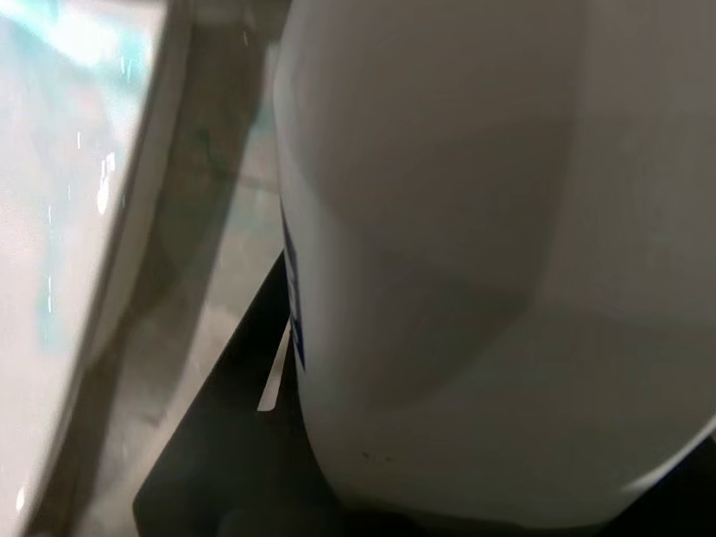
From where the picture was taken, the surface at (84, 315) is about 12 in away.
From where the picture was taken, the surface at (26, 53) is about 11 in away.
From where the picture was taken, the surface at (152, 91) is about 12 in away.
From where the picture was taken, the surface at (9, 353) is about 12 in away.
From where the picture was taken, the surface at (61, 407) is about 12 in away.
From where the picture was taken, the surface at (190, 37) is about 14 in away.
